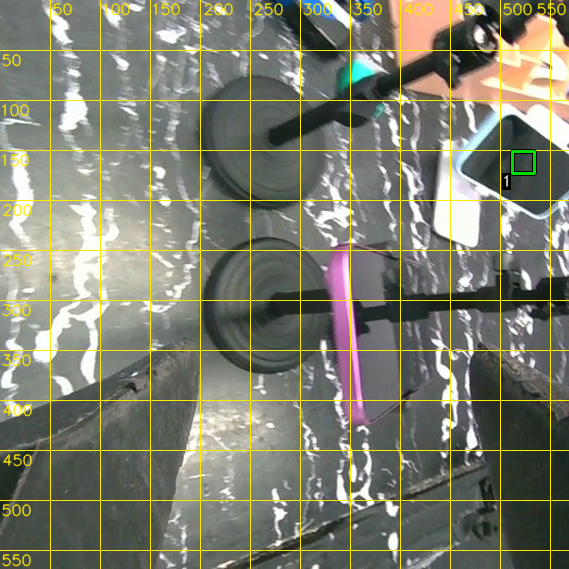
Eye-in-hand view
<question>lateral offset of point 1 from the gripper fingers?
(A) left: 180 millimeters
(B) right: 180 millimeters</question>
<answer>(B) right: 180 millimeters</answer>
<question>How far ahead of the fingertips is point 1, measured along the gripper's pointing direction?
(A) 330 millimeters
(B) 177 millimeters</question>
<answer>(A) 330 millimeters</answer>
